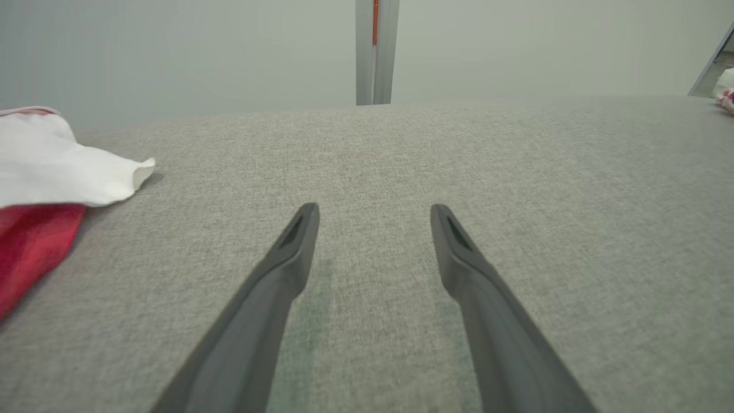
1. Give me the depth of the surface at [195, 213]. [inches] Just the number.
5.5
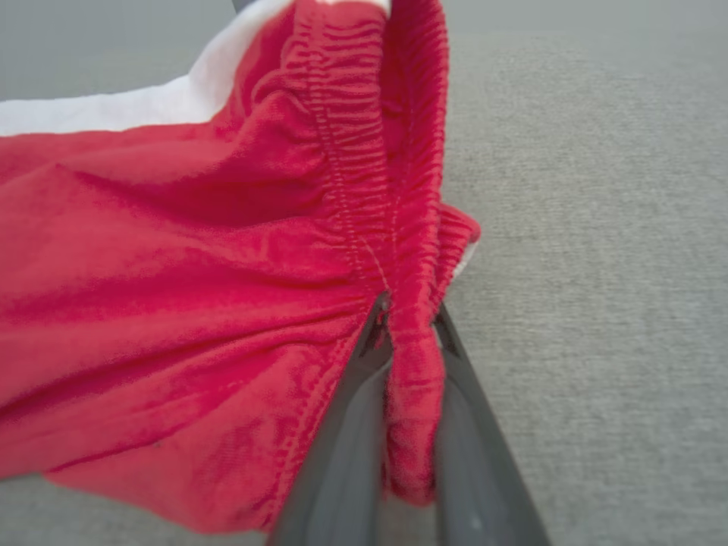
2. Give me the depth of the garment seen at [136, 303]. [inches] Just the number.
4.7
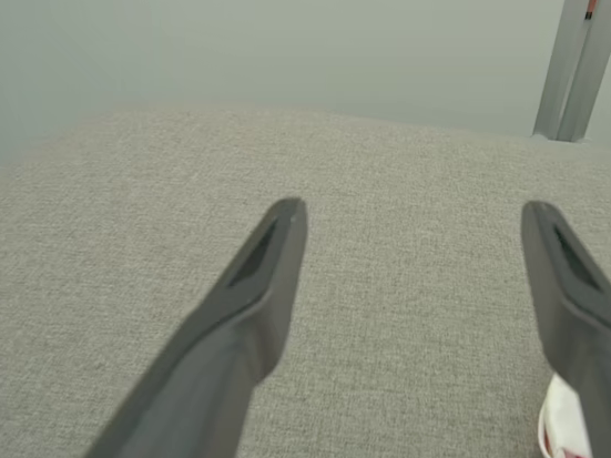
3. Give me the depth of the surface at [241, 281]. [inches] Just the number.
3.5
